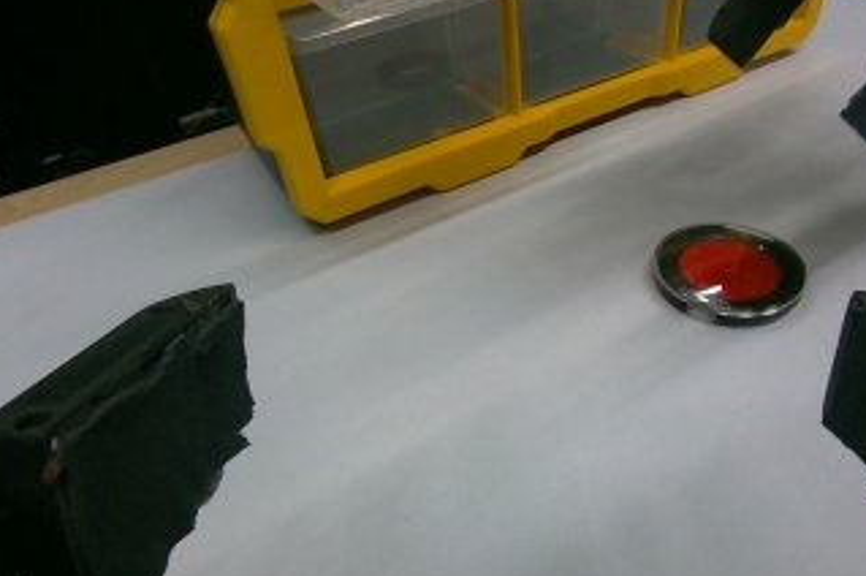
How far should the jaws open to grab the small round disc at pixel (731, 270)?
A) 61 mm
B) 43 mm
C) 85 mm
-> A
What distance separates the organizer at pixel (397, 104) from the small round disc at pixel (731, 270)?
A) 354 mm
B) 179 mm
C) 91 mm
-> B
